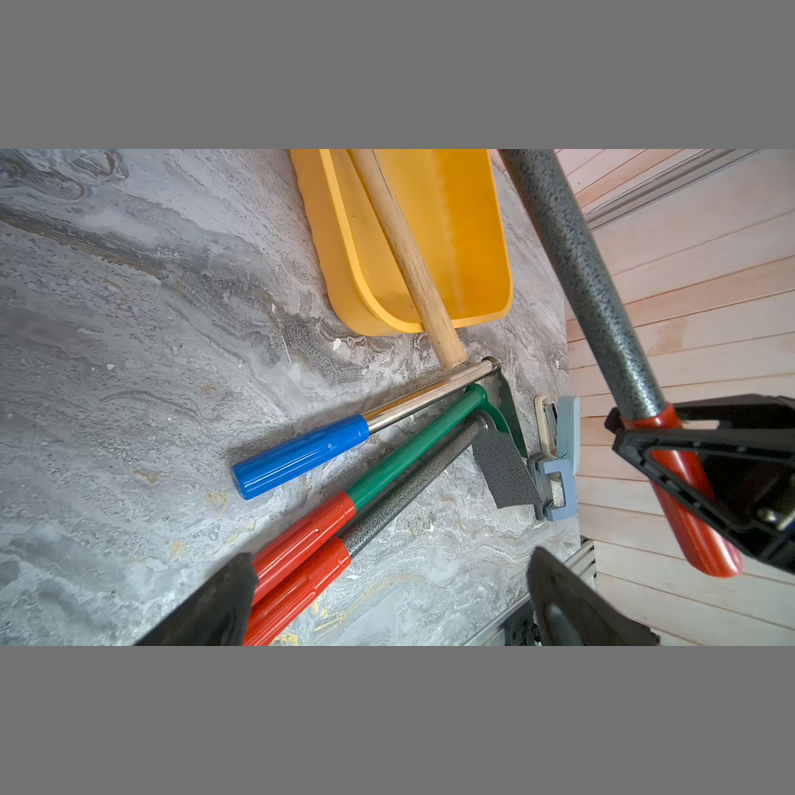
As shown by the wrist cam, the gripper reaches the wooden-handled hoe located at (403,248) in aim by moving up.
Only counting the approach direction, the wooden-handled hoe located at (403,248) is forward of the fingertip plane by 18.6cm.
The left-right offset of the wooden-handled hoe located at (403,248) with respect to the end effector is 1.1cm right.
